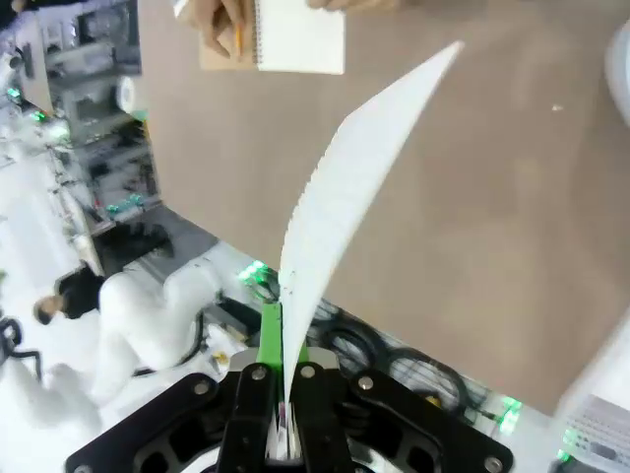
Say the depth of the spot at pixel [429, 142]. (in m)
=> About 0.362 m from the camera.
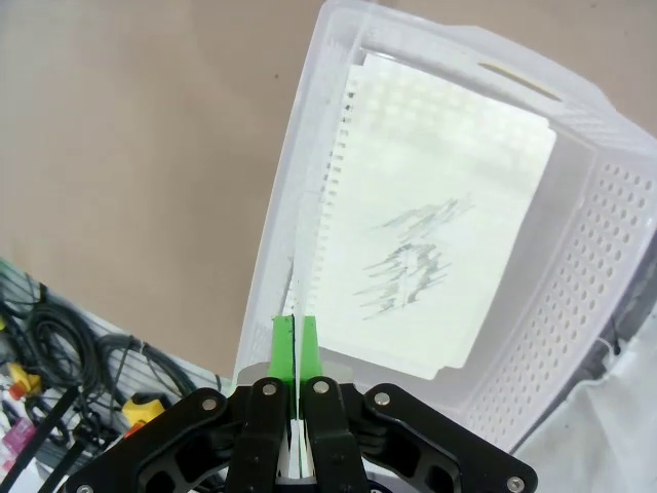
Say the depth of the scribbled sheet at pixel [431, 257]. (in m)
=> About 0.263 m from the camera.
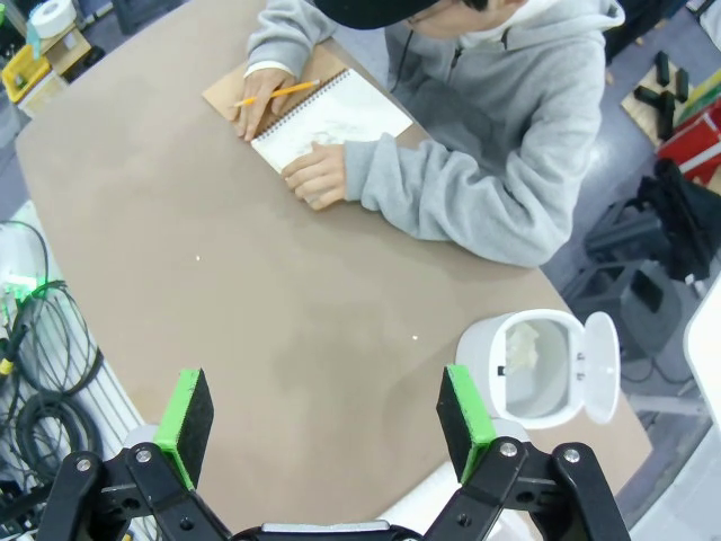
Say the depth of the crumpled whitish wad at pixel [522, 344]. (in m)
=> About 0.513 m from the camera.
